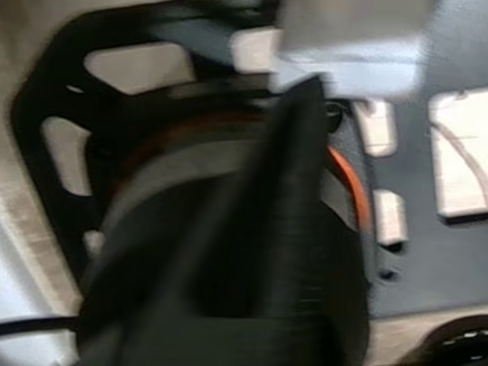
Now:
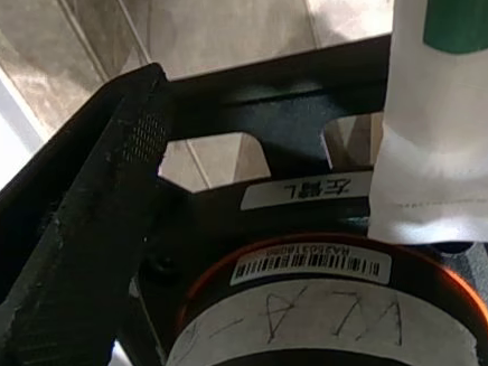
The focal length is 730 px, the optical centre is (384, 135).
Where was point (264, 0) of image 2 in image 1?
hidden
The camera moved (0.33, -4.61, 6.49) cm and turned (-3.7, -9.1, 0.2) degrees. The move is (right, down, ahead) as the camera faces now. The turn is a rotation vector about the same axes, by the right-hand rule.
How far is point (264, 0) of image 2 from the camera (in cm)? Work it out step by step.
Same point in image 1: hidden, so can't triangulate
Depth by eye: about 93.4 cm
